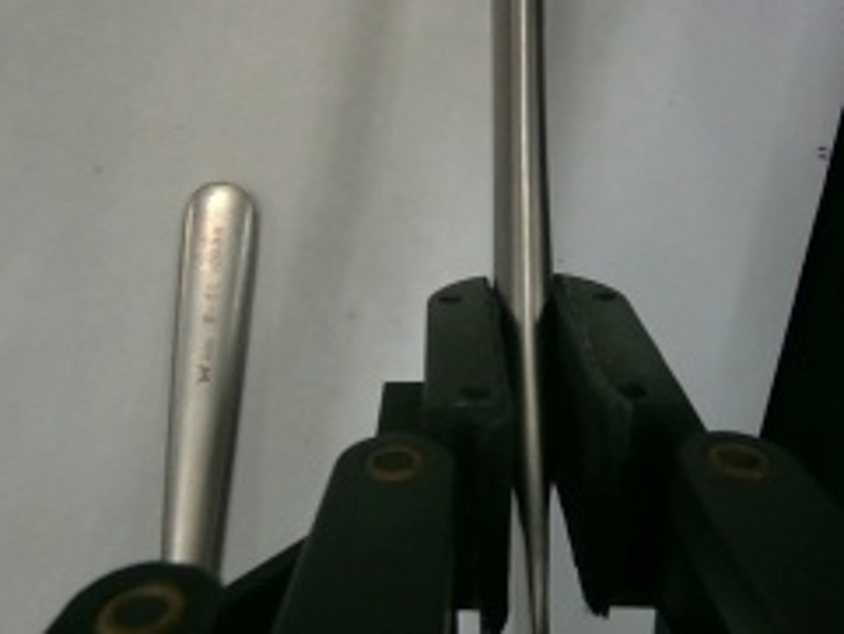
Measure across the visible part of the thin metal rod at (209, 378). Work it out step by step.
Physical size ≈ 1.3 cm
Edges: (171, 376), (238, 381)
Size in the image = √((238 − 171)² + (381 − 376)²) = 67 px
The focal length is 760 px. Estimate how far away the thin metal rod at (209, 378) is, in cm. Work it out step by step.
Distance from the camera = focal length × physical size / size in the image = 760 × 1.3 / 67 = 14.7 cm
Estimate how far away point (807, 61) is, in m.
0.168
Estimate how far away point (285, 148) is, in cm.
15.3
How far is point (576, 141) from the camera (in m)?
0.160
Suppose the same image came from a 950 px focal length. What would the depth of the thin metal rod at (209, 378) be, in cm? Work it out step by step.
Distance from the camera = focal length × physical size / size in the image = 950 × 1.3 / 67 = 18.4 cm
